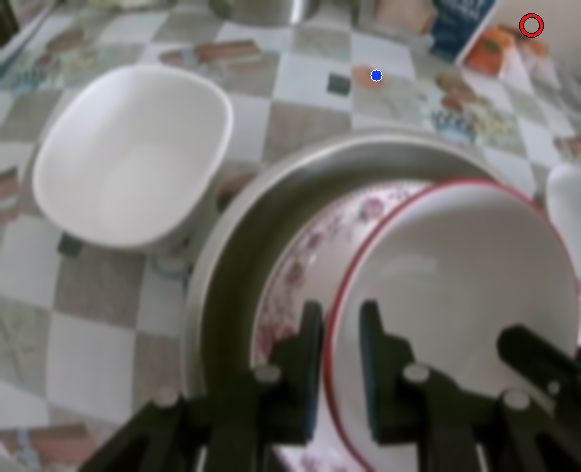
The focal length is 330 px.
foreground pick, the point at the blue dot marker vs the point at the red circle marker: The point at the blue dot marker.
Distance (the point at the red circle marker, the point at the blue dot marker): 14.0 in.
